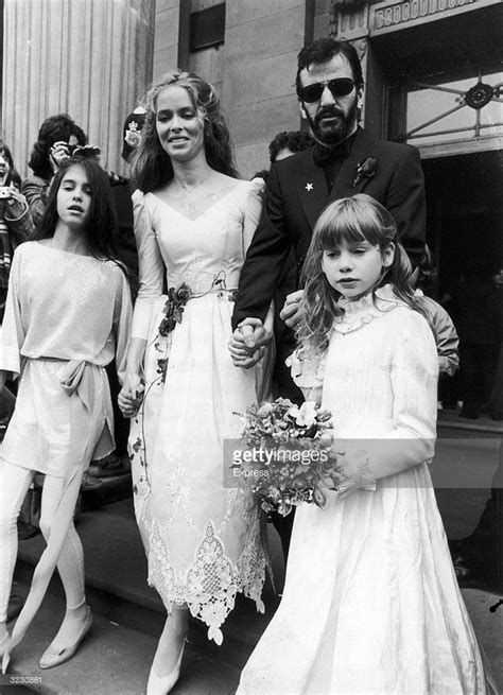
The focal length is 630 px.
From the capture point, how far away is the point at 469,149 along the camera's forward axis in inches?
155

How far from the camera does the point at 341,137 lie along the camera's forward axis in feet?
6.51

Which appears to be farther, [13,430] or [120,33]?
[120,33]

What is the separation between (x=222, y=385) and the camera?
208 centimetres

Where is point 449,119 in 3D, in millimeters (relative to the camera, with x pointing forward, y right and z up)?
(3979, 1249, 1439)

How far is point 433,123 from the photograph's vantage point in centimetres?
405

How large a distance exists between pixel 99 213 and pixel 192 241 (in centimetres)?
45

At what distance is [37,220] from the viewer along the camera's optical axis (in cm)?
279

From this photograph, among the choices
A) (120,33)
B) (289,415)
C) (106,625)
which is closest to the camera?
(289,415)

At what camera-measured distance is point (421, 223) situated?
188 cm

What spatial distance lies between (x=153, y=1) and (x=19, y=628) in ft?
11.6

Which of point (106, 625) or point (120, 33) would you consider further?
point (120, 33)

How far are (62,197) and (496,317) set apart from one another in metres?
3.45

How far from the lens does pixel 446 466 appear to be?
3.74 metres

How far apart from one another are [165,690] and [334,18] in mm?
3853

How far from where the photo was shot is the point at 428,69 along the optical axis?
4.02m

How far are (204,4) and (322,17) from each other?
0.96m

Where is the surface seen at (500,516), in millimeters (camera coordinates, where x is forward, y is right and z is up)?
(2693, 1063, -721)

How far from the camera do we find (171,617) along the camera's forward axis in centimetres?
208

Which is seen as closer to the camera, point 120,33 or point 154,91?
point 154,91

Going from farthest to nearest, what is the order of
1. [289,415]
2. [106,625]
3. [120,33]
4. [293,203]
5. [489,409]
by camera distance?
[489,409] > [120,33] > [106,625] > [293,203] > [289,415]

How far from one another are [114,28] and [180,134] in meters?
1.98

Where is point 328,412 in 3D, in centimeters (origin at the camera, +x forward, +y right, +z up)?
(163, 20, -17)
